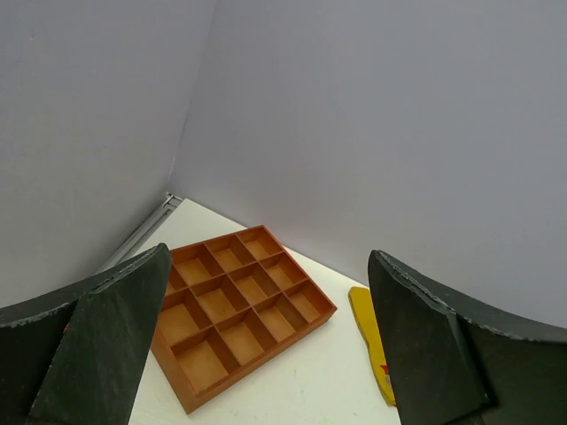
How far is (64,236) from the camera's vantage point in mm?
495

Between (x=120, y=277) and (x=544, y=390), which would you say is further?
(x=120, y=277)

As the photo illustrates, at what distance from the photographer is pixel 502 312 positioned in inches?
3.30

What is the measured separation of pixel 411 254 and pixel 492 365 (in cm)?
80.1

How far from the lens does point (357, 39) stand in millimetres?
608

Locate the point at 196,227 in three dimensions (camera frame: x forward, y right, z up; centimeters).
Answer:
(80.5, -19.9, -3.1)

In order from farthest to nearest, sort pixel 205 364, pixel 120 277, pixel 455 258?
pixel 455 258 → pixel 205 364 → pixel 120 277

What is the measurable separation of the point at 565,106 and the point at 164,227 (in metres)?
0.80

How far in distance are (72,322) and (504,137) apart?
743 mm

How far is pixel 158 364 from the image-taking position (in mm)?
538

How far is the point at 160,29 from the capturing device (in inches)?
19.37

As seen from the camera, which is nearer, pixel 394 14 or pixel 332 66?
pixel 394 14

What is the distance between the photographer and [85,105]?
1.345 ft

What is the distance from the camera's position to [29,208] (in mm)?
396

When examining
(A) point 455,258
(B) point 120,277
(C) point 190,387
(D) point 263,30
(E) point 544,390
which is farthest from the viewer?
(A) point 455,258

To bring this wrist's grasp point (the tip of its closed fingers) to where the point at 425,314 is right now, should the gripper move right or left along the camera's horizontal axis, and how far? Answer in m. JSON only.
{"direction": "right", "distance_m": 0.043}

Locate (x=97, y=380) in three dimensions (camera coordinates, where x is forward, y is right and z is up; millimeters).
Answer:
(93, -50, -45)

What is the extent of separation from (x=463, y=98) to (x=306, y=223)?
0.41 metres

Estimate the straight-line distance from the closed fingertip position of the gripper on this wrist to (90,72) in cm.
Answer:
37.0

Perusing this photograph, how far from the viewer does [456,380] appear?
0.07 meters

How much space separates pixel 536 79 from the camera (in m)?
0.58

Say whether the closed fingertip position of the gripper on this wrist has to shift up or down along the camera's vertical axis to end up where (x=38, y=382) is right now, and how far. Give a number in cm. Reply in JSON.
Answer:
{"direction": "down", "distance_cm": 1.7}

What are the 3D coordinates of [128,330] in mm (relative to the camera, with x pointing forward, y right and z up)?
(110, -49, -37)

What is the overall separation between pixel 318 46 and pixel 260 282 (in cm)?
47.7

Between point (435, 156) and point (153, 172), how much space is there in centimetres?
57.3

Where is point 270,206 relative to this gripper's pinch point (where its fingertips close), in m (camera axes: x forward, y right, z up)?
(0.683, -0.022, 0.037)
